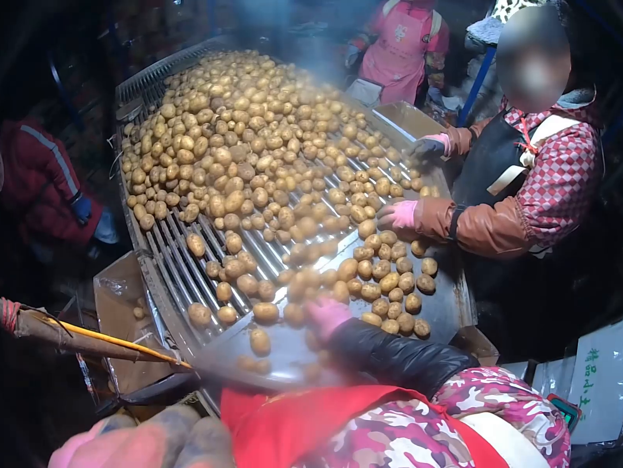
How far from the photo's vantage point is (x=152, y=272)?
0.58 meters

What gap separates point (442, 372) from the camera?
26.8cm

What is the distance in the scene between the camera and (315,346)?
1.773 feet

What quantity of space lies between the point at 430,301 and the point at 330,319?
1.037 feet

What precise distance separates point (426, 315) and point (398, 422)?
19.84 inches

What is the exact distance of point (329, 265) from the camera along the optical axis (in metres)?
0.62

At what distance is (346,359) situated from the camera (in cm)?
46.7

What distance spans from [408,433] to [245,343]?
0.51 metres

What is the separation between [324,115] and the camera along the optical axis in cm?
87.4

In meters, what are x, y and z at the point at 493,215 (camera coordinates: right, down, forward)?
(0.361, -0.040, 0.378)

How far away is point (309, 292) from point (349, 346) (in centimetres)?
17.8

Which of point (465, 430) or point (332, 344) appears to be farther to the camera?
point (332, 344)

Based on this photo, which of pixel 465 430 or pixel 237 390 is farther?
pixel 237 390

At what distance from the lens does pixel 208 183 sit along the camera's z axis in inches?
28.10

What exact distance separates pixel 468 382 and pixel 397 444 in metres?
0.14

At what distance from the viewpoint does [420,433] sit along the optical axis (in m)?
0.13

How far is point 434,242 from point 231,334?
2.137 feet

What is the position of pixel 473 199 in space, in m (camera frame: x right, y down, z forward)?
(0.427, -0.094, 0.529)

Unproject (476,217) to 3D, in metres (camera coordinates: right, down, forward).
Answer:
(0.348, -0.038, 0.422)

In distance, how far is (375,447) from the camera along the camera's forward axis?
0.436 ft
